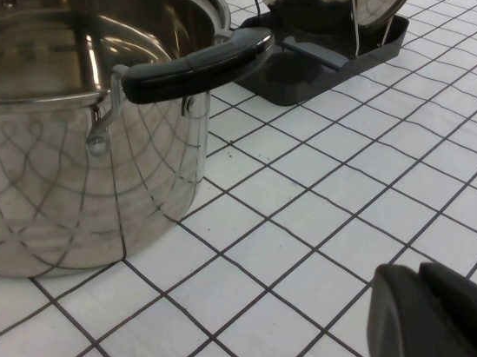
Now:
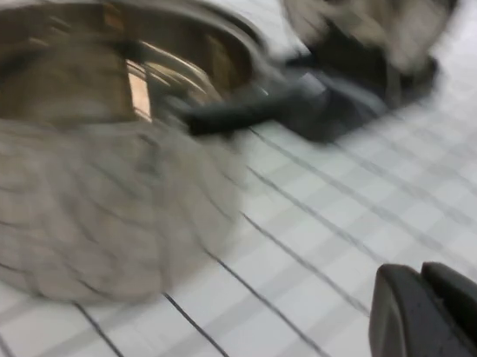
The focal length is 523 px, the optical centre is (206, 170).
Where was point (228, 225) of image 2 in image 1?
[193, 191]
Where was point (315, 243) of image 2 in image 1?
[284, 203]
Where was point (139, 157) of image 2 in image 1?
[88, 127]
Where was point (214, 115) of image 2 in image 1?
[157, 75]
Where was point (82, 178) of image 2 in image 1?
[29, 153]
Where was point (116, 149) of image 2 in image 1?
[62, 120]
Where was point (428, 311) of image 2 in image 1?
on the gripper
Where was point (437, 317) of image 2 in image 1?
on the gripper
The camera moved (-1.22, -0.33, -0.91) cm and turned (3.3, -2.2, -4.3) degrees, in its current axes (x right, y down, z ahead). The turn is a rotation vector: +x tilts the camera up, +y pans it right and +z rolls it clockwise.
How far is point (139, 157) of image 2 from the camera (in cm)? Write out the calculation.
Match in image 1: (88, 127)
Lens distortion: small
With the camera's turn undone = (88, 127) rotated by (-3.3, 2.2, 4.3) degrees = (112, 150)
Parallax in x = 112 − 139 = -27 px
Pixels from centre = 112 − 206 = -94 px
Depth = (focal length × move right − pixels from centre × move ahead) / parallax = (523 × (-1.22) − (-94) × (-0.91)) / (-27) = (-638.06 − 85.54) / (-27) = -723.6 / (-27) = 26.8 cm
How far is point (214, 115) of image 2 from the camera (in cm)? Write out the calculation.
Match in image 1: (157, 75)
Lens distortion: small
With the camera's turn undone = (157, 75) rotated by (-3.3, 2.2, 4.3) degrees = (184, 103)
Parallax in x = 184 − 214 = -30 px
Pixels from centre = 184 − 206 = -22 px
Depth = (focal length × move right − pixels from centre × move ahead) / parallax = (523 × (-1.22) − (-22) × (-0.91)) / (-30) = (-638.06 − 20.02) / (-30) = -658.08 / (-30) = 21.9 cm
